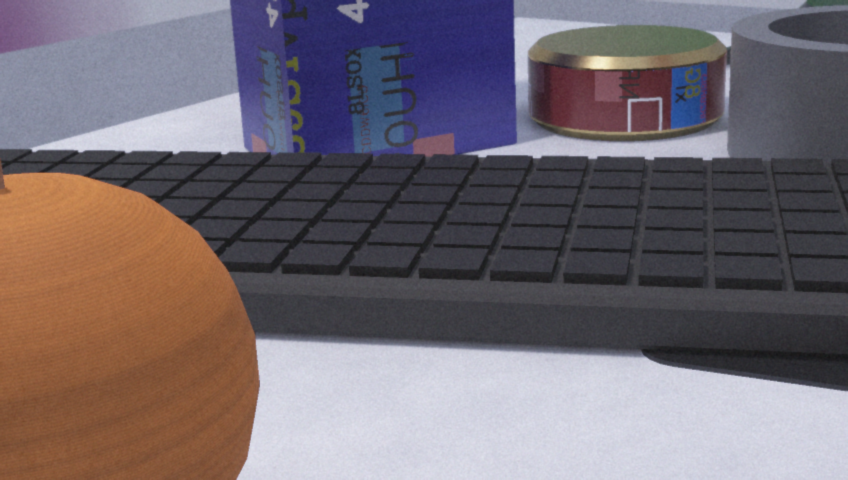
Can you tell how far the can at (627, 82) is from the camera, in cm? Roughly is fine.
49 centimetres

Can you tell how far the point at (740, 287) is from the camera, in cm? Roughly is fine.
30 centimetres

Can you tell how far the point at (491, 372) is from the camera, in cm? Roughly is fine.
30 centimetres

